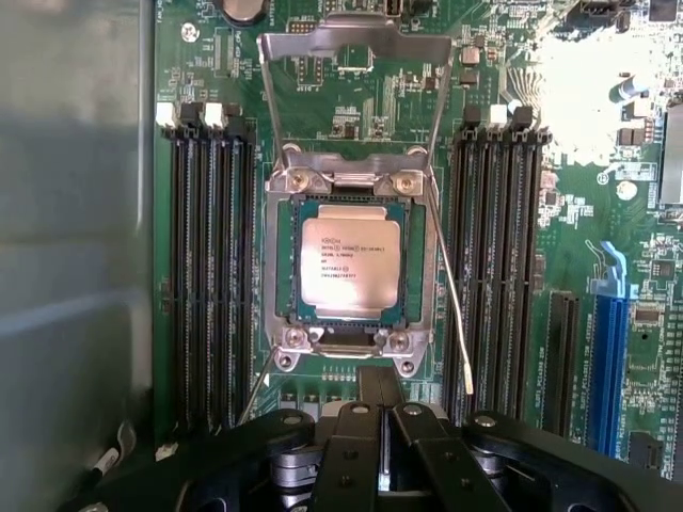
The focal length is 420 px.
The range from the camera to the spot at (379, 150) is 18.5 cm.
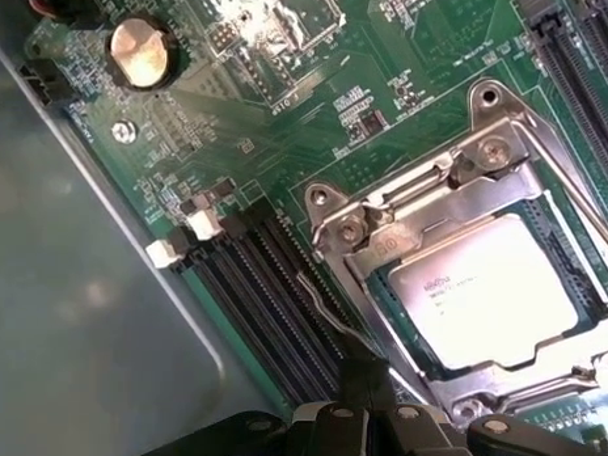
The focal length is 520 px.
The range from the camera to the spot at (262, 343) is 18.0 cm.
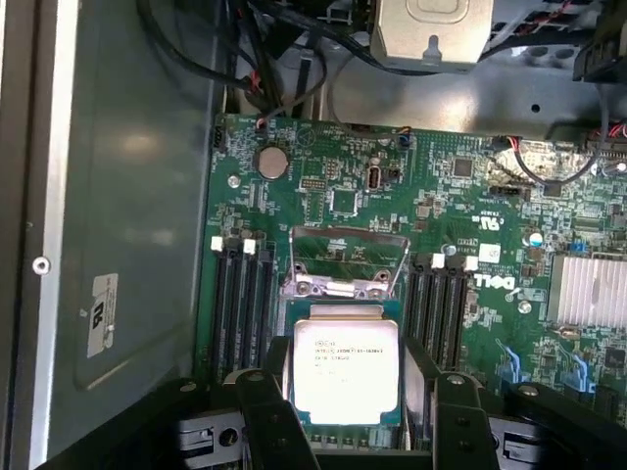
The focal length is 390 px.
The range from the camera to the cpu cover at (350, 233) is 24.9 cm.
